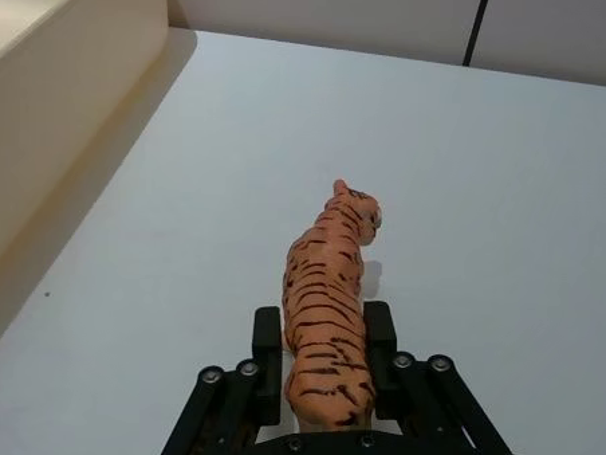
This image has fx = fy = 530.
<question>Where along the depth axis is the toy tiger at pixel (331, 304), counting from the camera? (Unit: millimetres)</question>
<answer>159</answer>
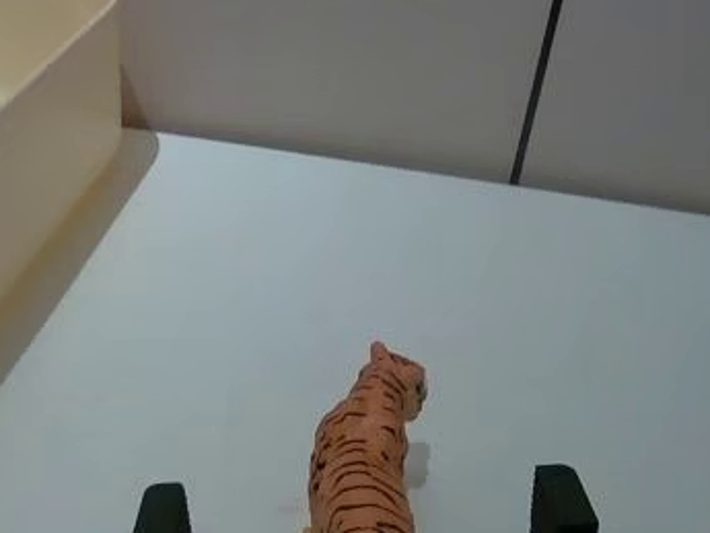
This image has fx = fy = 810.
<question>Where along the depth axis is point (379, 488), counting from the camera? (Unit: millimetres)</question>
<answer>196</answer>
